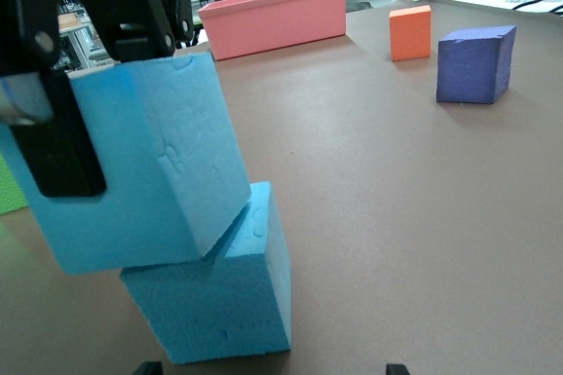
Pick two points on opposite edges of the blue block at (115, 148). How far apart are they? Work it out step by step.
Real size ≈ 6.6 cm
Endpoints: (93, 73), (151, 264)
Apparent size = √((151 − 93)² + (264 − 73)²) = 200 px
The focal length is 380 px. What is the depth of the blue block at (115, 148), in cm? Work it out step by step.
Depth = focal length × real size / apparent size = 380 × 6.6 / 200 = 12.5 cm
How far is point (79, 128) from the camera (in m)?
0.113
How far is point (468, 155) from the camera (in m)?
0.308
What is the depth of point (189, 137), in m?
0.132
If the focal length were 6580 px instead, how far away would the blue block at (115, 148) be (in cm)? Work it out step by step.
Depth = focal length × real size / apparent size = 6580 × 6.6 / 200 = 217.1 cm
